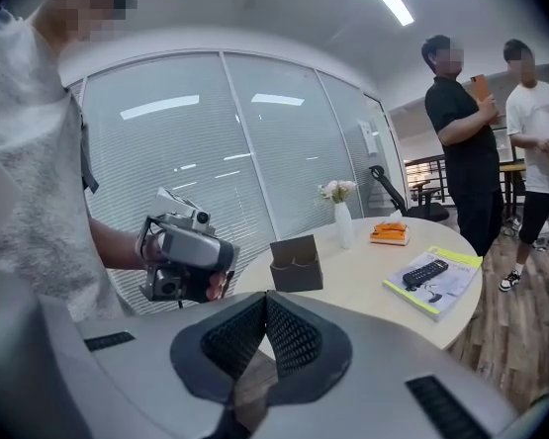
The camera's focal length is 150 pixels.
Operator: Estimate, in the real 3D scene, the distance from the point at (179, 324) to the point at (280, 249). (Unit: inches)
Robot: It comes to 18.9 inches.
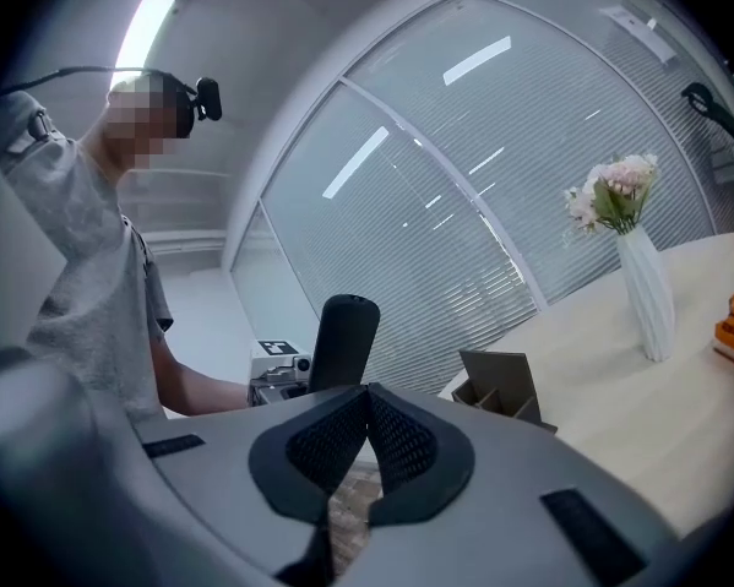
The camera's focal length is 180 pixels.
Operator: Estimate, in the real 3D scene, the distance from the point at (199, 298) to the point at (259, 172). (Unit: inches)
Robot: It comes to 59.0 inches.
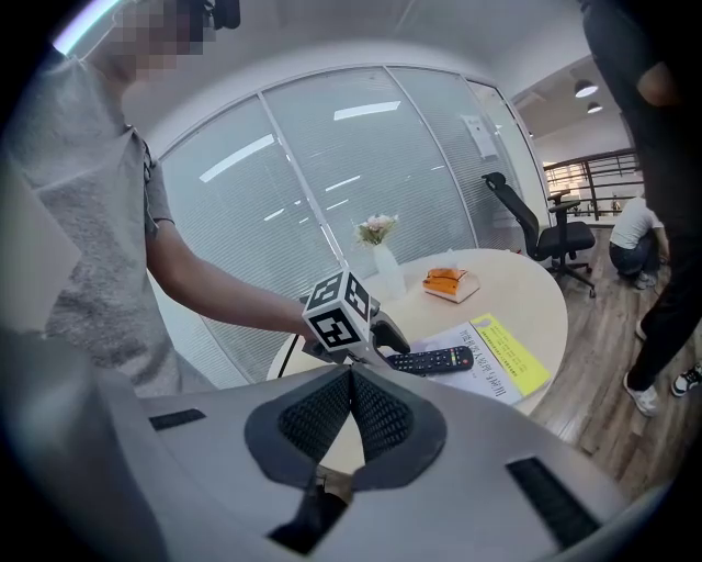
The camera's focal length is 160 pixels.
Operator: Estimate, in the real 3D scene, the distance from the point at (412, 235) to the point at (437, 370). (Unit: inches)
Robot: It comes to 41.2 inches.
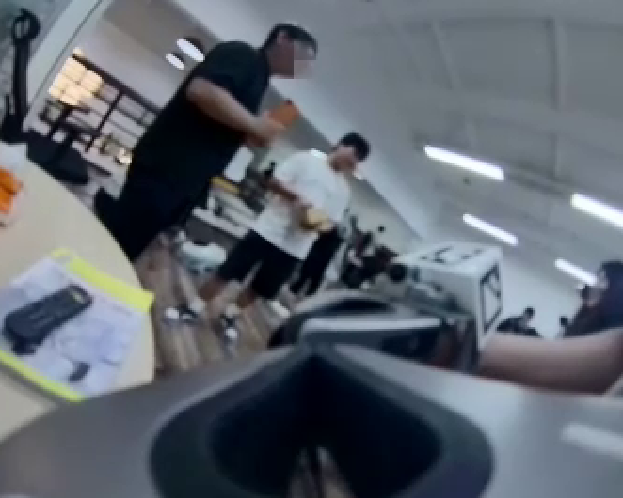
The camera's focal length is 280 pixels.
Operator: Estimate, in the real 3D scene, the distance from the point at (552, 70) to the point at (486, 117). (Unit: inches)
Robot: It comes to 49.8 inches.
